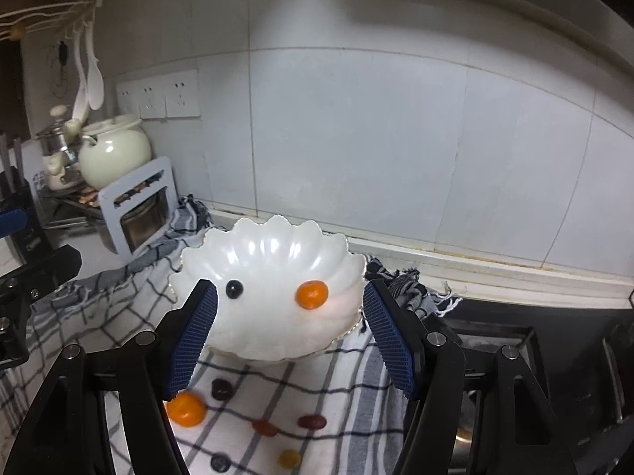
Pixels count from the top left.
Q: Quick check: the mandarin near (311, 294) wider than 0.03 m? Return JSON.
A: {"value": true}
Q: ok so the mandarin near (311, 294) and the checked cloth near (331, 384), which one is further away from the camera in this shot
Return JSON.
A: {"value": "mandarin"}
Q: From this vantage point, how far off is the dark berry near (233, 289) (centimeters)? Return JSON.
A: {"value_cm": 39.8}
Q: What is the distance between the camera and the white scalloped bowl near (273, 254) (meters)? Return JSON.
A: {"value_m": 0.480}
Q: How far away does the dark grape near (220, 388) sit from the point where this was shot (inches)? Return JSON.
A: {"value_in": 10.3}
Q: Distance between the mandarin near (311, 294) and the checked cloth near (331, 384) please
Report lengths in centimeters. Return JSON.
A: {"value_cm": 13.0}
